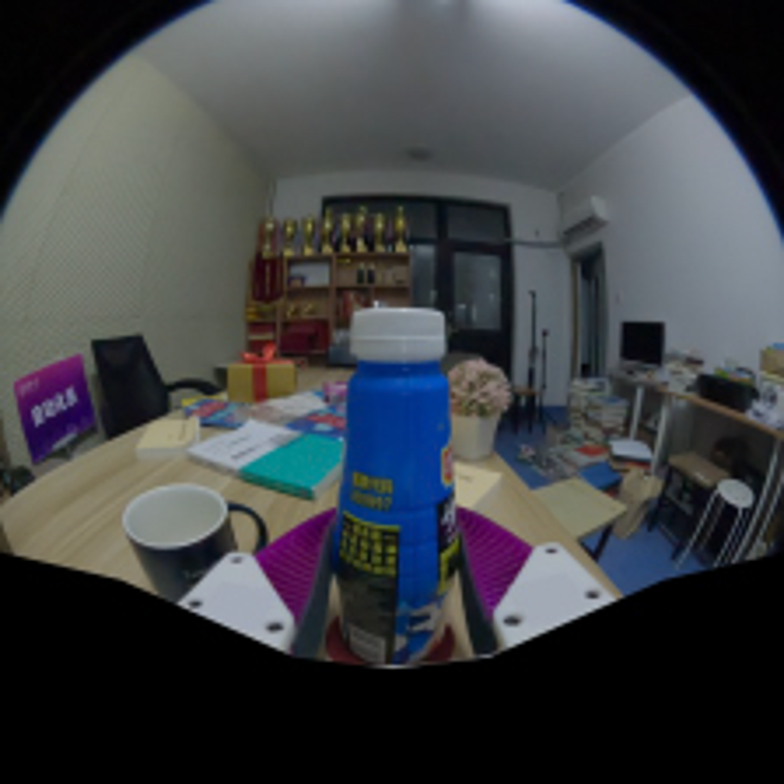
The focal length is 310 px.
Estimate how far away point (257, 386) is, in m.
0.805
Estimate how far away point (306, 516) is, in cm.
32.5
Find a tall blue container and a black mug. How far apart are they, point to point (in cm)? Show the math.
Tall blue container: pixel (397, 544), depth ≈ 9.9 cm
Black mug: pixel (176, 533), depth ≈ 16.5 cm
Difference in the image plane ≈ 17.3 cm
Depth difference = 16.5 − 9.9 = 6.6 cm
Total distance = √(difference in the image plane² + depth difference²) = √(17.3² + 6.6²) = 18.5 cm
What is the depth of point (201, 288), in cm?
216.9
